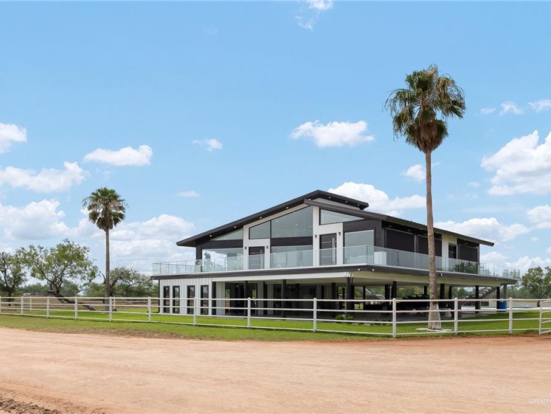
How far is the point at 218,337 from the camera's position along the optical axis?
1843 cm

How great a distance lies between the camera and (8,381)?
10724 millimetres

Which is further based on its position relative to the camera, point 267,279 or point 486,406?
point 267,279

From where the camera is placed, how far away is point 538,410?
7853mm

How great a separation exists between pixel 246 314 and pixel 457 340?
17.0 metres

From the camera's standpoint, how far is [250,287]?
35650 mm

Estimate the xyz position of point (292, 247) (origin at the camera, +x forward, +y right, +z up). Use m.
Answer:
(33.32, 1.04, -2.49)

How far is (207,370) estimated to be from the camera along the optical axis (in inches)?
438

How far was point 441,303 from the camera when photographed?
3526cm

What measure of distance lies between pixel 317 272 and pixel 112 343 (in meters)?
13.8

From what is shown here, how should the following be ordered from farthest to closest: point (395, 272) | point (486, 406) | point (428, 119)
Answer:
point (395, 272), point (428, 119), point (486, 406)

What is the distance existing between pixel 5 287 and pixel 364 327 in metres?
44.8

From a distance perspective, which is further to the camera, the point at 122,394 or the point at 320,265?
the point at 320,265

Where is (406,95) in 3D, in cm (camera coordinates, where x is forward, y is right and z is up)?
(2361, 577, 487)

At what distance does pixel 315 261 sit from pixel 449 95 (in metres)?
11.1

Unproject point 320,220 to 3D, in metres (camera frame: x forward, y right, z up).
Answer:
(31.88, 2.68, -0.80)

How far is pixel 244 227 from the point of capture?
35.5 m

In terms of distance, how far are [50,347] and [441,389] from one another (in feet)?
37.5

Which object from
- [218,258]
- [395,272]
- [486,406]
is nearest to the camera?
[486,406]

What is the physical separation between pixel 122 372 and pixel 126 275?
61.9 meters

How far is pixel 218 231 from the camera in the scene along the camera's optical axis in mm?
36268

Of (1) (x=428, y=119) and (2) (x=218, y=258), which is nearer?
(1) (x=428, y=119)

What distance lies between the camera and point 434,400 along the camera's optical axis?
8.41 m
